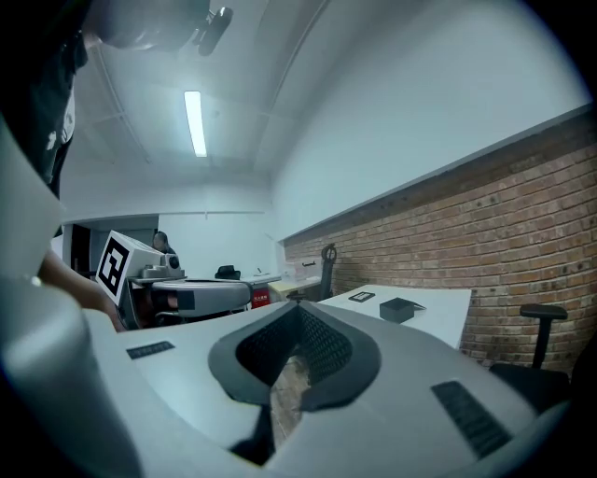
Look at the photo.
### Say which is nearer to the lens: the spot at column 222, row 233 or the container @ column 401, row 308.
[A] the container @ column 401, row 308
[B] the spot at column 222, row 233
[A]

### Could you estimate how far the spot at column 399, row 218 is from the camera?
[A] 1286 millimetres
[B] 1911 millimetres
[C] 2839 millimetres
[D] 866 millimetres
[D]

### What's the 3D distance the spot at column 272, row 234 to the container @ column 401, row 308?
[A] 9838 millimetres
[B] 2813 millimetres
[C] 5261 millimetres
[B]

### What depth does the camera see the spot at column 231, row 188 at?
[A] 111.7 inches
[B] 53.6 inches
[A]

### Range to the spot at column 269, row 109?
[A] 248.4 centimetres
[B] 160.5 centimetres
[B]

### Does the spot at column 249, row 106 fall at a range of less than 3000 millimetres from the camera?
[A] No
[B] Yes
[B]

